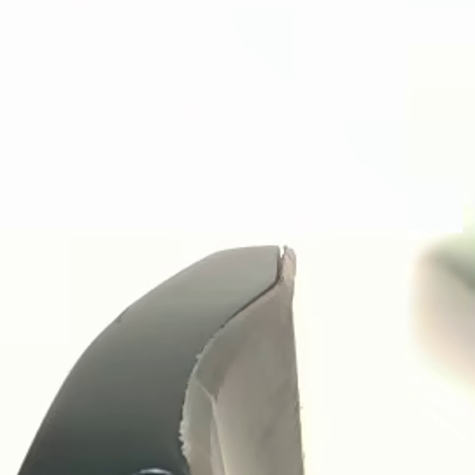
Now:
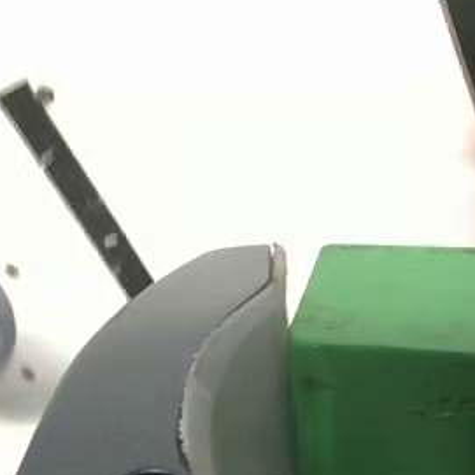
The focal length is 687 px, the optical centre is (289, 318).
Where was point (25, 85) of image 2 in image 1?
out of view
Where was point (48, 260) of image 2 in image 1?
out of view
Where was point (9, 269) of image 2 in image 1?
out of view
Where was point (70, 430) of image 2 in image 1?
on the gripper
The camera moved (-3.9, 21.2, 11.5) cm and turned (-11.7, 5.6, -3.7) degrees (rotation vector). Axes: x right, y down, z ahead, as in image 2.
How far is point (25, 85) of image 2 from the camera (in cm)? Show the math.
Same point in image 1: out of view, so can't triangulate
Depth by eye: about 29.9 cm
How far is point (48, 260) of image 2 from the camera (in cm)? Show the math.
Same point in image 1: out of view, so can't triangulate
Depth by eye: about 35.0 cm
